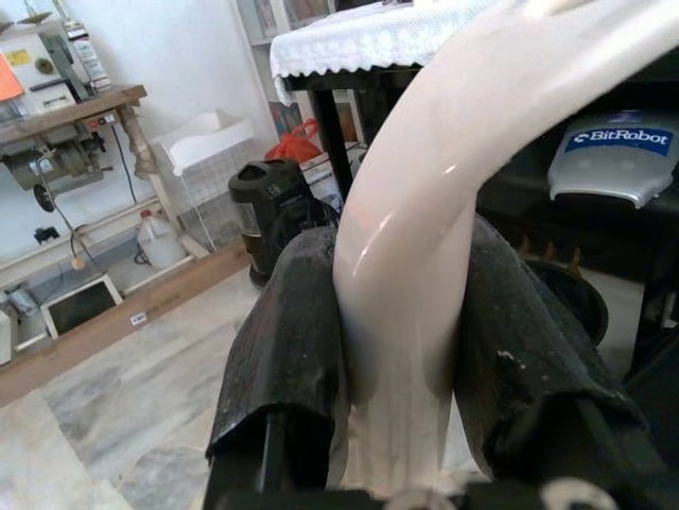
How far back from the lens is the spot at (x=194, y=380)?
Approximately 121.8 centimeters.
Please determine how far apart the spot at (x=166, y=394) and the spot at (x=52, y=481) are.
Approximately 30.6 centimeters.
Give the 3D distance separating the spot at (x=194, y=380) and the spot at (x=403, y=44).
Approximately 103.1 centimeters.
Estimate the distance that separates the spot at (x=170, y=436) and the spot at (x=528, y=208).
Approximately 99.4 centimeters.
